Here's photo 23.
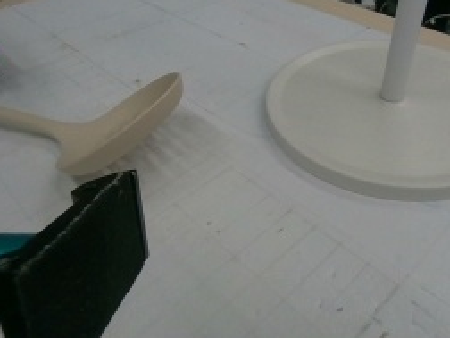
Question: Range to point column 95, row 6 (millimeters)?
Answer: 540 millimetres

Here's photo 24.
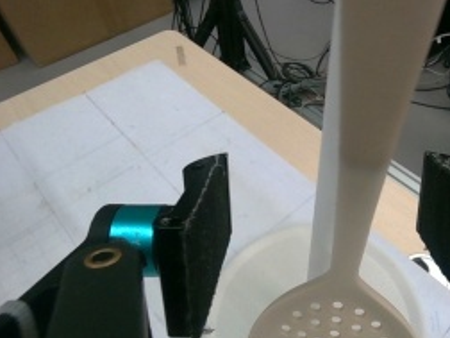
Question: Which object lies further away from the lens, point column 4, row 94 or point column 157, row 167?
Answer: point column 4, row 94

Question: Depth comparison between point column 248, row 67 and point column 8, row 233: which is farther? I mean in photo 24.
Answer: point column 248, row 67

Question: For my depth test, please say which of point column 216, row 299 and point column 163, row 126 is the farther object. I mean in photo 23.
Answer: point column 163, row 126

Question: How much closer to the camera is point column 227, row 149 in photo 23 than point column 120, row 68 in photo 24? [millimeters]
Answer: 409 millimetres

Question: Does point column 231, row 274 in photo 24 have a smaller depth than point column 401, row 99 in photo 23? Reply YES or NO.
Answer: NO

